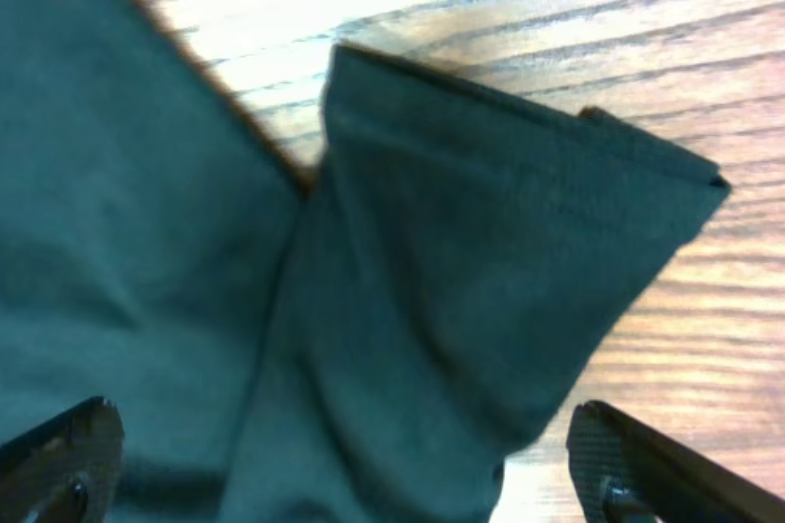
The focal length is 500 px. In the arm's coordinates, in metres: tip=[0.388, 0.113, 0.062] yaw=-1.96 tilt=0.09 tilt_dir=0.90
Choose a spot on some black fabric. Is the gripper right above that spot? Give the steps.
Black fabric: at (333, 338)
Going straight down, the gripper lands at: (362, 275)
Gap right in the picture ≈ -0.009 m
Gap up in the picture ≈ -0.023 m
Picture right, in the arm's axes = (cos(yaw), sin(yaw)) = (cos(-1.96), sin(-1.96)) = (-0.379, -0.925)
Picture up, in the arm's axes = (-sin(yaw), cos(yaw)) = (0.925, -0.379)
Move = gap right × picture right + gap up × picture up = -0.009 × (-0.379, -0.925) + (-0.023) × (0.925, -0.379) = (-0.018, 0.017) m
Goal = tip + move = (0.388, 0.113) + (-0.018, 0.017) = (0.370, 0.130) m
Distance to move = √((-0.018)² + 0.017²) = 0.025 m
Lined up (within 0.02 m)? 0.025 ≥ 0.02, so no
